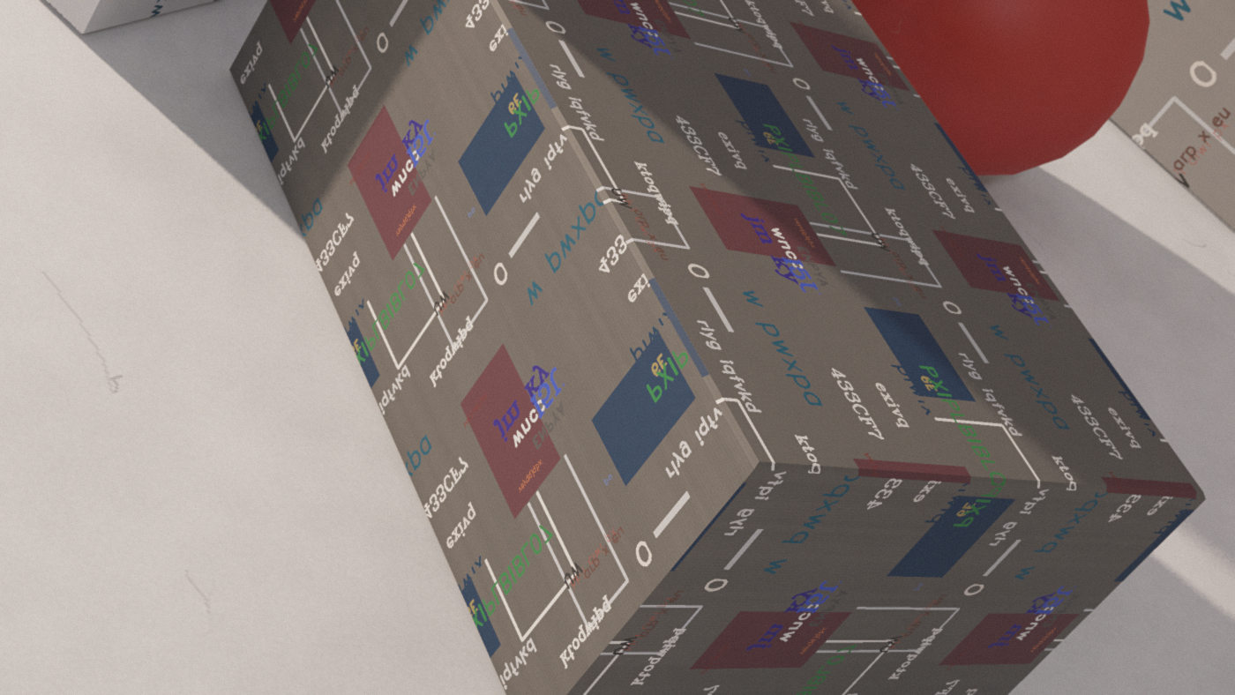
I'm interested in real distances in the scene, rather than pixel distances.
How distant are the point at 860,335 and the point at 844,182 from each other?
0.04 m

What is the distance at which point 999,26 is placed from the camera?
0.51 meters

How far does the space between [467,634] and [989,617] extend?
0.09 metres

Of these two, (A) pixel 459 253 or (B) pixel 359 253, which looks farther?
(B) pixel 359 253

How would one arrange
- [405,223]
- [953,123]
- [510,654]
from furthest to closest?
[953,123]
[405,223]
[510,654]

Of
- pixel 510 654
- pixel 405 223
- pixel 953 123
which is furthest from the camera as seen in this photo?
pixel 953 123

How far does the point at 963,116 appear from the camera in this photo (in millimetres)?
518

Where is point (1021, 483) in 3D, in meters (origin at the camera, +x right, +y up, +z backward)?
(0.062, -0.021, -0.326)

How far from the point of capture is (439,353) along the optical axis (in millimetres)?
350

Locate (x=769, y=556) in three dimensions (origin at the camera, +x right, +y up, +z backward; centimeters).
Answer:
(2.2, -3.0, -31.0)

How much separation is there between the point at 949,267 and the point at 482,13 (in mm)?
91

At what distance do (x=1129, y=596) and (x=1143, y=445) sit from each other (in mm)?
106

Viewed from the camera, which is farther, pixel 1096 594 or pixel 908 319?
pixel 1096 594

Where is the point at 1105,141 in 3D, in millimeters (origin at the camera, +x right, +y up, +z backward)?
(147, 62, -641)

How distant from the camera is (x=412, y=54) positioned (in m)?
0.36

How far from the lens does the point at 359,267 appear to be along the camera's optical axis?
37.0 centimetres

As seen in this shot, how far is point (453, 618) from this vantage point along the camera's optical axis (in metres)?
0.34

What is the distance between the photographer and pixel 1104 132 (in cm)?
64.6

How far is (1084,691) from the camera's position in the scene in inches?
16.44

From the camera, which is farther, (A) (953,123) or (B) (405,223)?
(A) (953,123)

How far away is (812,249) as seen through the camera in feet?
1.13

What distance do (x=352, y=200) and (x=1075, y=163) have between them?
0.30 m

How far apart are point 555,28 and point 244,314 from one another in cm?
7.2
